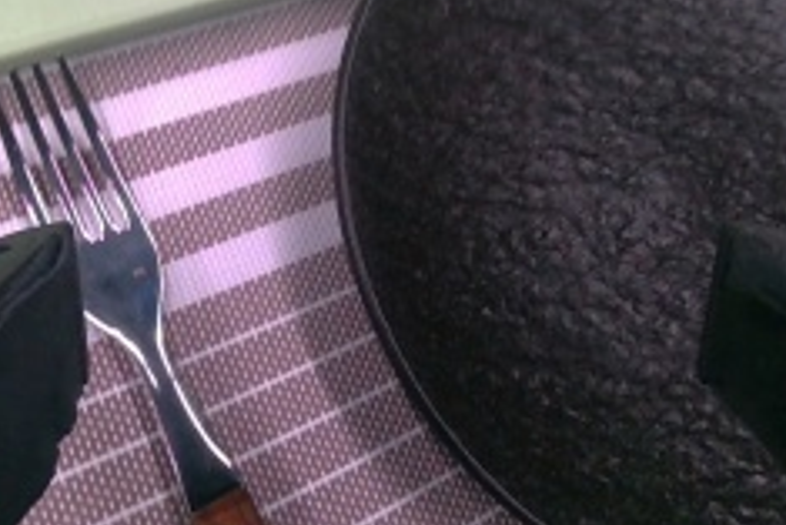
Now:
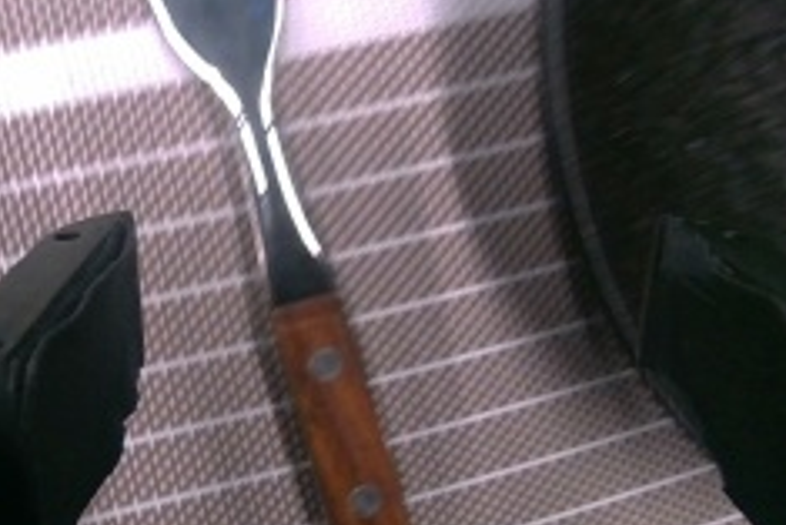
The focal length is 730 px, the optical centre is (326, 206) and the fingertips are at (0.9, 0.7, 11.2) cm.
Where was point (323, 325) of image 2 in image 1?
[235, 516]
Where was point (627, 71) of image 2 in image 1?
[420, 269]
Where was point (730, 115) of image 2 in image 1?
[506, 286]
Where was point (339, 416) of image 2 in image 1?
out of view
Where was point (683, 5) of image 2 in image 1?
[451, 216]
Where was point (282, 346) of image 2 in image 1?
out of view
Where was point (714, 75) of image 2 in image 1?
[485, 260]
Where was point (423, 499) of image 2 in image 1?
out of view
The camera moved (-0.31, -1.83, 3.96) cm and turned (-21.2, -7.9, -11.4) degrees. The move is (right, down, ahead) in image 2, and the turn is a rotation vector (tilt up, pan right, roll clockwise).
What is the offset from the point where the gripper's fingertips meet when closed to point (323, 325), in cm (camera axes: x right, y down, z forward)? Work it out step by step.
Same point in image 1: (235, 516)
Lens distortion: small
Without the rotation = (235, 516) rotated by (21.2, 7.9, 11.4) degrees = (311, 217)
Shift in y = 217 - 325 = -108 px
Pixels from centre = 217 - 206 = 11 px
Depth = (focal length · move down - pixels from centre · move ahead) / shift = (730 · (-1.83) - 11 · 3.96) / (-108) = (-1335.9 - 43.56) / (-108) = -1379.46 / (-108) = 12.8 cm
Right of the camera = (x - centre x) · depth / focal length = (323 - 326) · 12.8 / 730 = -0.1 cm
Down from the camera = (y - centre y) · depth / focal length = (325 - 206) · 12.8 / 730 = 2.1 cm
Offset = (right, down, depth) - fingertips = (-0.1, 2.1, 12.8) - (0.9, 0.7, 11.2) = (-1.0, 1.4, 1.6) cm
If I closed now, would that point be between the fingertips? no
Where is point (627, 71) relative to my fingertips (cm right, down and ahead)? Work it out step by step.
Same point in image 1: (420, 269)
Lens distortion: small
Without the rotation = (420, 269) rotated by (21.2, 7.9, 11.4) degrees = (543, 22)
Shift in x = 543 - 627 = -84 px
Pixels from centre = 543 - 326 = 217 px
Depth = (focal length · move right - pixels from centre · move ahead) / shift = (730 · (-0.31) - 217 · 3.96) / (-84) = (-226.3 - 859.32) / (-84) = -1085.62 / (-84) = 12.9 cm
Right of the camera = (x - centre x) · depth / focal length = (627 - 326) · 12.9 / 730 = 5.3 cm
Down from the camera = (y - centre y) · depth / focal length = (71 - 206) · 12.9 / 730 = -2.4 cm
Offset = (right, down, depth) - fingertips = (5.3, -2.4, 12.9) - (0.9, 0.7, 11.2) = (4.4, -3.1, 1.7) cm
If I closed now, would that point be between the fingertips? no
